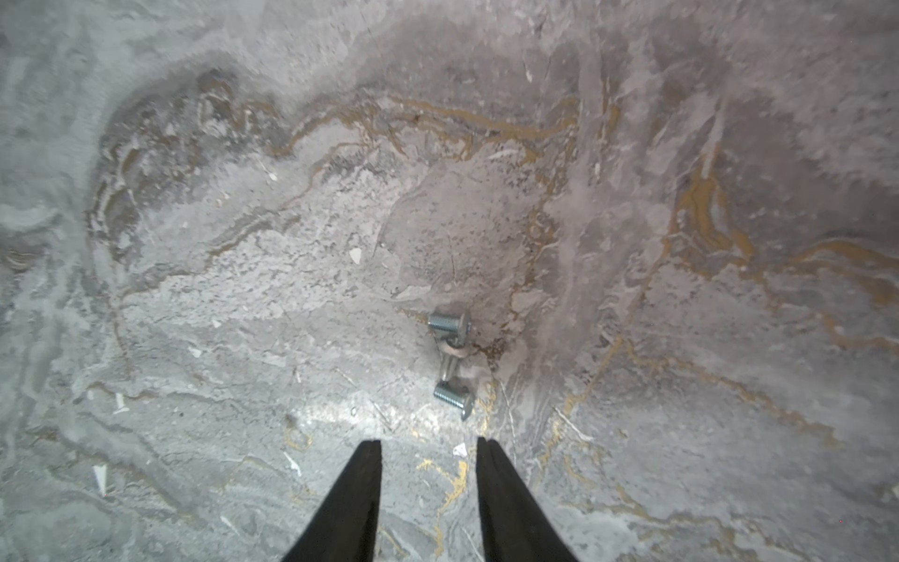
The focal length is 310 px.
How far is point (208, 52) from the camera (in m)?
0.129
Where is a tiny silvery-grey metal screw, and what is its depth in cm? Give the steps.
Location: (460, 396)
Opposite edges: (439, 382), (471, 410)
Span in the image = √((471 - 439)² + (410 - 382)²) = 43 px
Physical span ≈ 1.7 cm
Distance from the camera = focal length × physical span / span in the image = 310 × 1.7 / 43 = 12.3 cm
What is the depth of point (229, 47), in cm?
12.7
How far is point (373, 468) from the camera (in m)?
0.084
